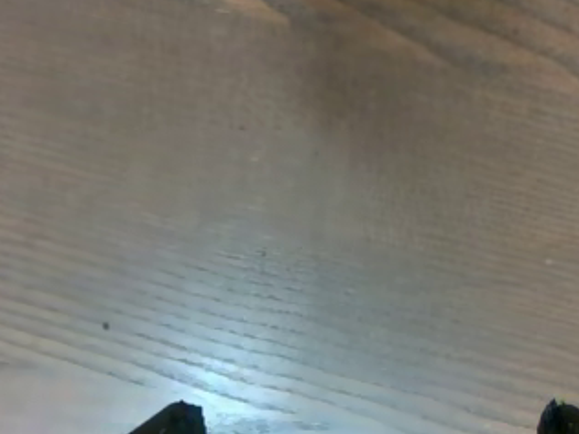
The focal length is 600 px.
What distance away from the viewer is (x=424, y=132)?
27.7 centimetres

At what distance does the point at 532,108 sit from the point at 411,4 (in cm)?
7.6

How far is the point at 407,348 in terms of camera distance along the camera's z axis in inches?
11.16

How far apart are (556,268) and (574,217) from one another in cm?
2.7

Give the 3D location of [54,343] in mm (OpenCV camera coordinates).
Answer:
(-107, 59, 289)

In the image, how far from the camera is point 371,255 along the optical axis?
281 millimetres

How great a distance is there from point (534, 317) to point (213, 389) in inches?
6.27

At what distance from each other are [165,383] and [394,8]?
206 millimetres

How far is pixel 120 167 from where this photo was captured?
0.929 feet

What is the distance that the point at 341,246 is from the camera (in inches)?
11.09

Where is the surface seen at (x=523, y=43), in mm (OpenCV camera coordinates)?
(111, -83, 273)

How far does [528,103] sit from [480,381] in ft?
0.452

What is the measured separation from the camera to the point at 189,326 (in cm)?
28.6

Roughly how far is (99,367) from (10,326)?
1.74 inches

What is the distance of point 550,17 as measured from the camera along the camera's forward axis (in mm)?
271

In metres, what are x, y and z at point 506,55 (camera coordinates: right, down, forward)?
(0.103, -0.077, 0.273)

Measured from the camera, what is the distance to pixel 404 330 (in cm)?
28.3

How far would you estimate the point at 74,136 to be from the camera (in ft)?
0.929
